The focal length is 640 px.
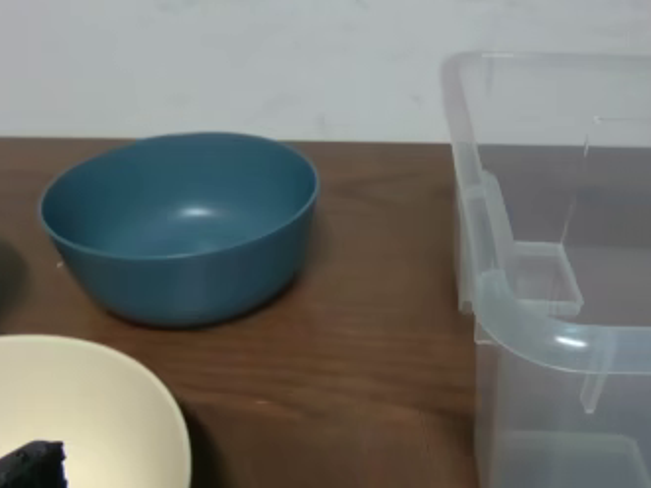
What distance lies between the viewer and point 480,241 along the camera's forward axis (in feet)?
0.67

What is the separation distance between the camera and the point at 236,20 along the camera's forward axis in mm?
564

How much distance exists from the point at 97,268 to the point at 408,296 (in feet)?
0.60

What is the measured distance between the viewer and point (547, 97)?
0.38m

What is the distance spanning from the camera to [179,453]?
225mm

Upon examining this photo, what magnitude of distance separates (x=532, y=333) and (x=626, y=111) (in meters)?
0.27

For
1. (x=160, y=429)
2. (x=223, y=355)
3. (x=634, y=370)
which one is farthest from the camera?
(x=223, y=355)

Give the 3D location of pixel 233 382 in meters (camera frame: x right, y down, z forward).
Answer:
(-0.048, 0.073, 0.341)

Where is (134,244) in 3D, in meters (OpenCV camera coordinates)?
(-0.131, 0.001, 0.448)

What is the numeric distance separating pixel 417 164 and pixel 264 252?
0.25 m

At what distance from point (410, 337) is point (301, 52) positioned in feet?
1.02

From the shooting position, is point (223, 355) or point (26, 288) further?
point (26, 288)

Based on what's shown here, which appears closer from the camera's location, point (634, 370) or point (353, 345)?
point (634, 370)

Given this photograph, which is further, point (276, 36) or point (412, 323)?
point (276, 36)

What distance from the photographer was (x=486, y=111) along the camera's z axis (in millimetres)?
388

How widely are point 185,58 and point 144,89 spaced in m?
0.05

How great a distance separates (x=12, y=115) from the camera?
633 mm

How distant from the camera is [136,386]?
25.5 centimetres

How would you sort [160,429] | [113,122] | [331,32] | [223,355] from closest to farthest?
[160,429] → [223,355] → [331,32] → [113,122]

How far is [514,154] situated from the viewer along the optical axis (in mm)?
401

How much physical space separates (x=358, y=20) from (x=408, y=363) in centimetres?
33.0

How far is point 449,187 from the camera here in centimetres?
52.7

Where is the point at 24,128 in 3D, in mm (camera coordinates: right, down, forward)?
(-294, -113, 639)
